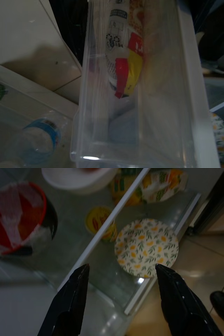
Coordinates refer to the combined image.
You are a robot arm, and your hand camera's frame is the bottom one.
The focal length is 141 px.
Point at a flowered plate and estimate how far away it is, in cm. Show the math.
Location: (147, 248)
Edge pixels: (118, 263), (173, 231)
Span in the image = √((173 − 118)² + (263 − 231)²) = 64 px
Actual span ≈ 12.4 cm
Depth = focal length × actual span ÷ span in the image = 141 × 12.4 ÷ 64 = 27.3 cm
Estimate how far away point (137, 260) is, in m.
0.28
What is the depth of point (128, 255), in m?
0.28
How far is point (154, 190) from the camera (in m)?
0.29
